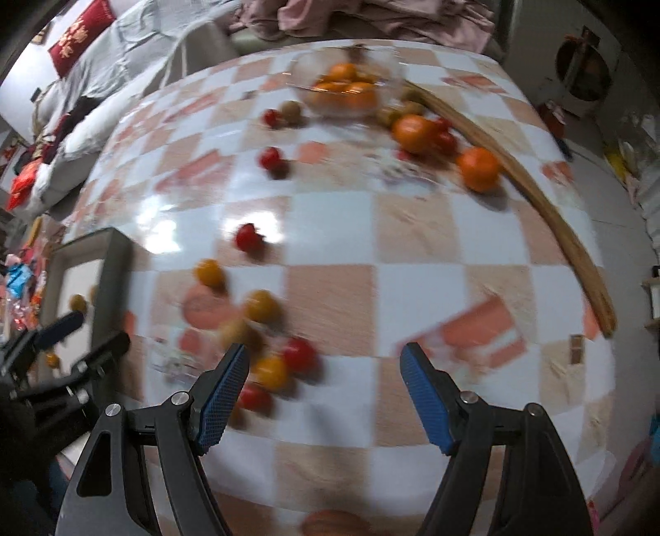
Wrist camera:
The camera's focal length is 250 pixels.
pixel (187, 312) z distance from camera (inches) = 7.4
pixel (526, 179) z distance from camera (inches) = 6.5
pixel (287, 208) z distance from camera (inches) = 7.9
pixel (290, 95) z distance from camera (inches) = 10.0
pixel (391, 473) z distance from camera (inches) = 5.2
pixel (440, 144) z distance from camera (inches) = 7.4
